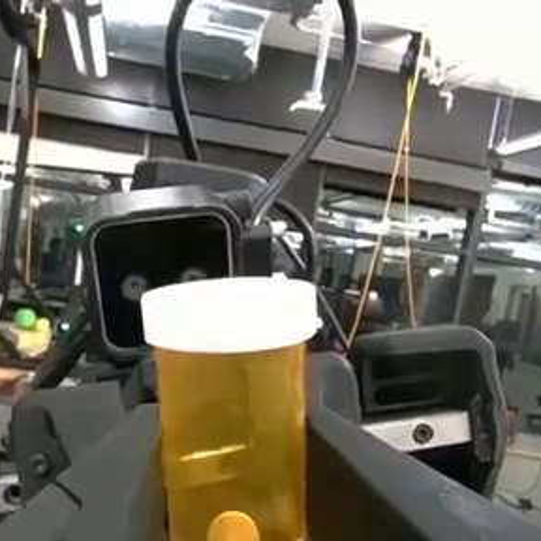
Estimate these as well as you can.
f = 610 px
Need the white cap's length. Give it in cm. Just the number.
2.5

